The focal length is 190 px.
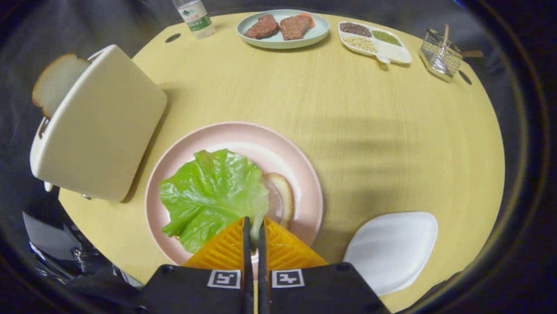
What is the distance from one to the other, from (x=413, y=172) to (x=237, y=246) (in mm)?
230

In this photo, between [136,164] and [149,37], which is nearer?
[136,164]

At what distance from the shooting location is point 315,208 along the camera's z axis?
0.596 ft

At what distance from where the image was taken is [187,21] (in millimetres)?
291

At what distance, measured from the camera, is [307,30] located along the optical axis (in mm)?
325

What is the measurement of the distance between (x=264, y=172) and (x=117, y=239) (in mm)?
284

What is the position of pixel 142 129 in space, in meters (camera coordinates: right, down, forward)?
(-0.207, -0.046, 0.228)

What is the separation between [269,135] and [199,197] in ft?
0.36

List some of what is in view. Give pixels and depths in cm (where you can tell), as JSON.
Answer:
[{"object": "wire basket", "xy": [441, 53]}, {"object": "divided dish", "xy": [374, 42], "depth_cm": 27.9}, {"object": "cream toaster", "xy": [100, 124], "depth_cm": 14.6}, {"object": "pink plate", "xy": [306, 170], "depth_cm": 19.6}, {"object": "round bench", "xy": [400, 124], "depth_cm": 22.7}, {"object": "white tray", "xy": [392, 250], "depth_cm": 16.1}]

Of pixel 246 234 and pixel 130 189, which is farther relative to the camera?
pixel 130 189

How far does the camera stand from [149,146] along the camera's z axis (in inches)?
9.71

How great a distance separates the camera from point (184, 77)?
0.982ft

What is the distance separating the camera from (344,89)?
0.841ft

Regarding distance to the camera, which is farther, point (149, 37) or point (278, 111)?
point (149, 37)

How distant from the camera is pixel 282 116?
0.803 ft

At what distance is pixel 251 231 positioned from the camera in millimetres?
124

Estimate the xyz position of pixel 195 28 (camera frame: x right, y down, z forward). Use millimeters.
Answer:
(-193, -364, 319)

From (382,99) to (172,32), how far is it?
2.215 ft
